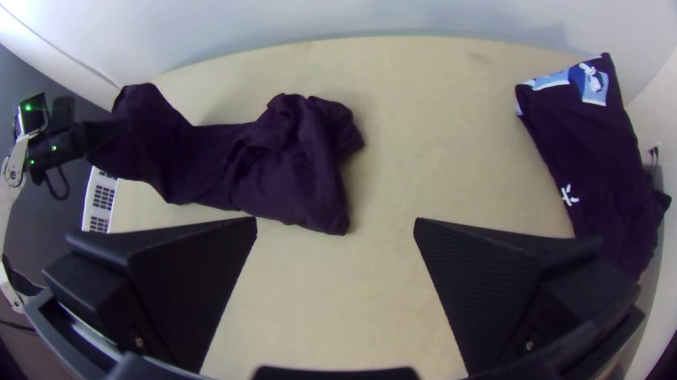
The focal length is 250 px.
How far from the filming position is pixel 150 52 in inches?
19.34

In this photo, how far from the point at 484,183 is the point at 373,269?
174 millimetres

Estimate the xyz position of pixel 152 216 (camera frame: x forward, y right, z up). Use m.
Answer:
(0.463, -0.423, -0.075)

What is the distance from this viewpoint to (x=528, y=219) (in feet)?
0.818

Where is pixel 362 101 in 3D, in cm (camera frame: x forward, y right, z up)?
(35.0, 3.5, 12.7)

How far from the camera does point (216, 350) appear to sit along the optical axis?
0.351 metres

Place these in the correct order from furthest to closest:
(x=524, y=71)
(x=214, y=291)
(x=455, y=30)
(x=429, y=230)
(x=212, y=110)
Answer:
(x=212, y=110)
(x=455, y=30)
(x=524, y=71)
(x=429, y=230)
(x=214, y=291)

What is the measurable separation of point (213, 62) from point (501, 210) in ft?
2.110

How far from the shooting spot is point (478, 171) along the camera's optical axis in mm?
282

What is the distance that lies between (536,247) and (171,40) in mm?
730

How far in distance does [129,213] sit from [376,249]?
0.637 m

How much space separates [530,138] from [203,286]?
0.369 metres

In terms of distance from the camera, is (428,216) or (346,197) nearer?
(428,216)

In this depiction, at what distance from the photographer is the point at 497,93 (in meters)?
0.287

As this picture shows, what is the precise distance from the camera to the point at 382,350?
10.91 inches

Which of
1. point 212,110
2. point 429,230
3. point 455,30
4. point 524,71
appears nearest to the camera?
point 429,230

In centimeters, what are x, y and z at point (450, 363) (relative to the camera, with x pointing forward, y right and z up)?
(24.5, 14.0, -22.8)

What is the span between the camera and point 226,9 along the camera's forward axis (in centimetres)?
36.7

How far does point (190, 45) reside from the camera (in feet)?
1.567

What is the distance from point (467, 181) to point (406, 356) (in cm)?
23.7

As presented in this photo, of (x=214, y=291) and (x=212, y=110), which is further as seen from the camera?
(x=212, y=110)

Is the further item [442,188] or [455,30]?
[455,30]

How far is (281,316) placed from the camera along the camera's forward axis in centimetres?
32.8
